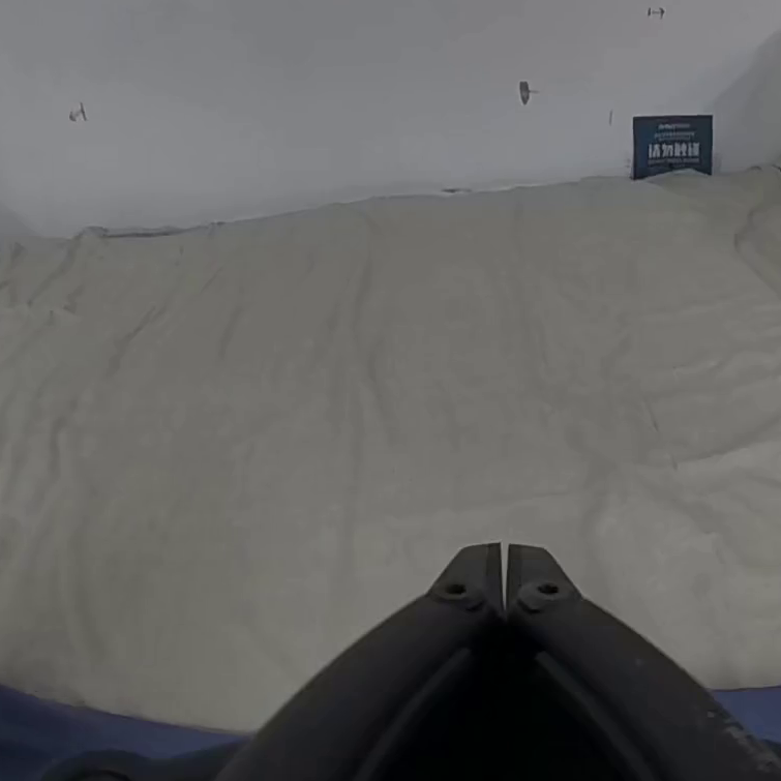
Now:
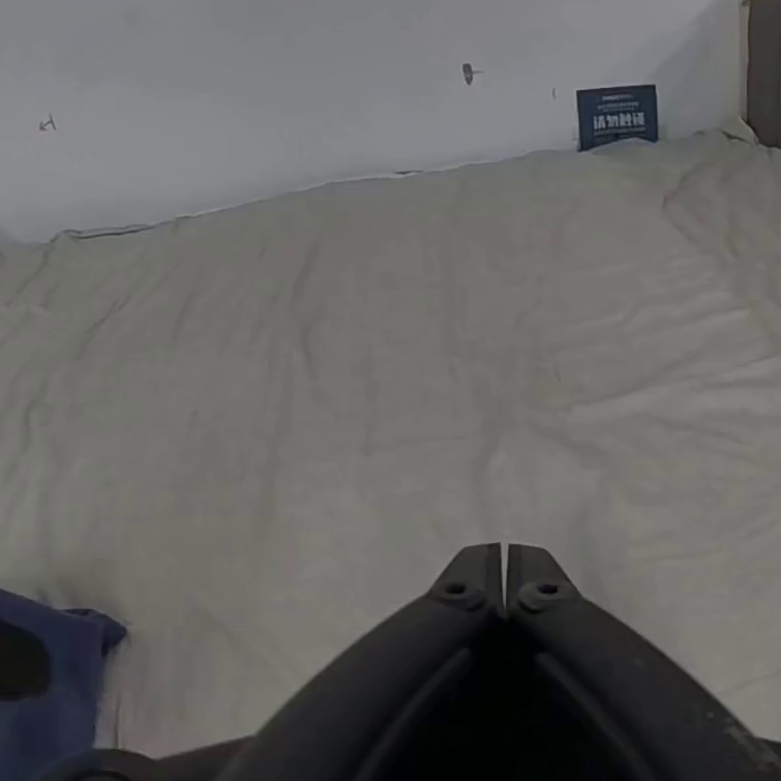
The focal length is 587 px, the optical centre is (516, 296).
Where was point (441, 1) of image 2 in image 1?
[501, 16]
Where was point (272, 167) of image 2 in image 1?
[314, 176]
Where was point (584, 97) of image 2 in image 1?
[641, 124]
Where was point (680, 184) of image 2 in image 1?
[747, 222]
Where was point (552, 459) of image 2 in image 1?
[664, 521]
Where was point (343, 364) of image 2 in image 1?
[418, 403]
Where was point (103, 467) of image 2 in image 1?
[145, 505]
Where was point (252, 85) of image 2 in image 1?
[299, 89]
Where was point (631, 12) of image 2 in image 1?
[693, 41]
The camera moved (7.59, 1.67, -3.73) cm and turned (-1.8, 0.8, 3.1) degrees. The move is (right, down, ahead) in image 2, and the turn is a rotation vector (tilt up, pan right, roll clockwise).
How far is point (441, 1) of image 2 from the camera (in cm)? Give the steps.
Same point in image 1: (501, 16)
Lens distortion: too large to triangulate
Depth by eye ≈ 106.9 cm
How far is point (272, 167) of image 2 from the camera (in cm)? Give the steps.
Same point in image 1: (314, 176)
Lens distortion: too large to triangulate
Depth by eye ≈ 116.2 cm
